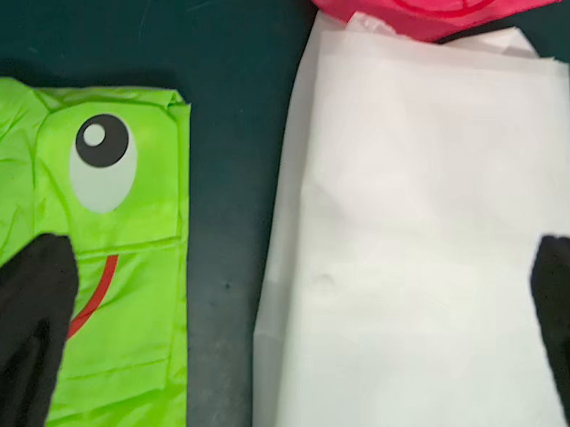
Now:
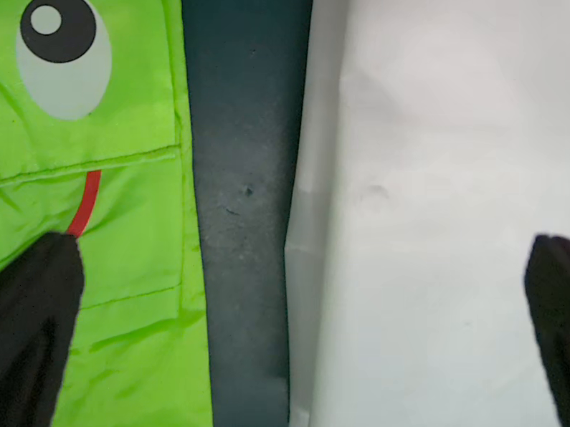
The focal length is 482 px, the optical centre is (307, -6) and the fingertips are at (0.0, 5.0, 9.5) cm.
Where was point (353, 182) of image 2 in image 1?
[308, 269]
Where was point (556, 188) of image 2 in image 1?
[463, 284]
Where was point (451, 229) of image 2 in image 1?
[382, 314]
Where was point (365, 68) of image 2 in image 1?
[319, 180]
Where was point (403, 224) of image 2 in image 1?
[345, 307]
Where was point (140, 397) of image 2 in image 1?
out of view
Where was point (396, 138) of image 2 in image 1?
[342, 236]
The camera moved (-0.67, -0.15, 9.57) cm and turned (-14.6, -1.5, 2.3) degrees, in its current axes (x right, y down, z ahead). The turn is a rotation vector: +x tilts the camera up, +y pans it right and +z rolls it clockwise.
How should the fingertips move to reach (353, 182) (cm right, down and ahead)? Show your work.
In image 1: (308, 269)
Lens distortion: small, but non-square pixels can throw off triangulation
Estimated depth ≈ 19.7 cm
Right of the camera ≈ 1.9 cm
Down from the camera ≈ 7.2 cm
From the fingertips = (right, down, depth) − fingertips = (1.9, 7.2, 19.7) − (0.0, 5.0, 9.5) = (1.9, 2.2, 10.2) cm
Is that point where the fingertips would close? no
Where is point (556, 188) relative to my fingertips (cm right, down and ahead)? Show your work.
In image 1: (463, 284)
Lens distortion: small
With the camera's turn undone = (463, 284) rotated by (14.6, 1.5, -2.3) degrees = (468, 132)
Shift in x = 468 − 556 = -88 px
Pixels from centre = 468 − 307 = 161 px
Depth = (focal length × move right − pixels from centre × move ahead) ÷ shift = (482 × (-0.67) − 161 × 9.57) ÷ (-88) = (-322.94 − 1540.77) ÷ (-88) = -1863.71 ÷ (-88) = 21.2 cm
Right of the camera ≈ 11.0 cm
Down from the camera ≈ 8.0 cm
From the fingertips = (right, down, depth) − fingertips = (11.0, 8.0, 21.2) − (0.0, 5.0, 9.5) = (11.0, 3.0, 11.7) cm
Is that point where the fingertips would close? no
